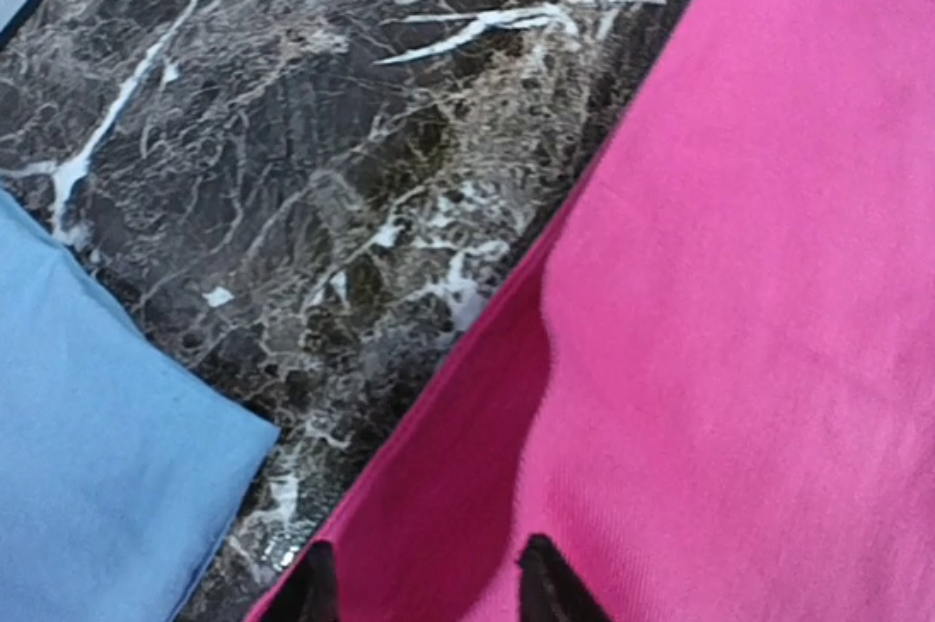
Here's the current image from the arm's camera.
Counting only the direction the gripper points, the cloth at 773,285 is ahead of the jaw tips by 10.5 cm.
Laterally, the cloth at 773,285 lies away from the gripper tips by 12.8 cm to the right.
